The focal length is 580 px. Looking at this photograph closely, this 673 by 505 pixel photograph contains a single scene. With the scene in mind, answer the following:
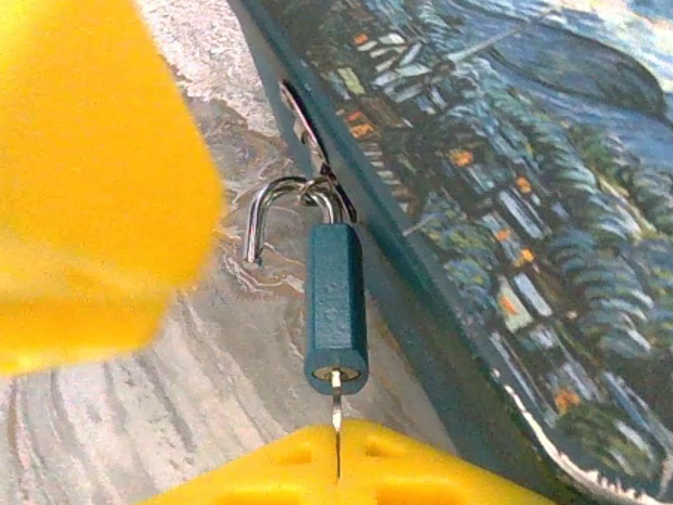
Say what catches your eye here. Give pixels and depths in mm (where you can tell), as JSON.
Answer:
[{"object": "shackle", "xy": [253, 233]}, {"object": "padlock", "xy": [336, 308], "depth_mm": 96}, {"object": "key", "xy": [336, 415]}]

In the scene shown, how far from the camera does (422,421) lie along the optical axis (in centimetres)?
14.0

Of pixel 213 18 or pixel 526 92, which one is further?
pixel 213 18

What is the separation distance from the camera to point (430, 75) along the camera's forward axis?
97 mm

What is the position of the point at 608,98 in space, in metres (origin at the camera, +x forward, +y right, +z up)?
(0.086, 0.041, 0.023)

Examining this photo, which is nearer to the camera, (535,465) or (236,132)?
(535,465)

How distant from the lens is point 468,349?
0.07 m

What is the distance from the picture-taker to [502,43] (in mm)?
98

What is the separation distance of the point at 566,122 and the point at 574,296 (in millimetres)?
30

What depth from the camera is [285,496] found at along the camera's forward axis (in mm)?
72

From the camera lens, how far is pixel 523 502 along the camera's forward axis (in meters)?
0.07

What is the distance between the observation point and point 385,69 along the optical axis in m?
0.10

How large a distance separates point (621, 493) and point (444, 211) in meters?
0.04

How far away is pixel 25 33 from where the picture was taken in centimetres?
4.6

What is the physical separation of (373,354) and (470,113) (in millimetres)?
80

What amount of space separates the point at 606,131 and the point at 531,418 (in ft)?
0.14

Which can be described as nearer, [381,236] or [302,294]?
[381,236]

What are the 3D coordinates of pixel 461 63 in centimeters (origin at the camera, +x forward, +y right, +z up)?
(9.7, 2.1, 3.2)
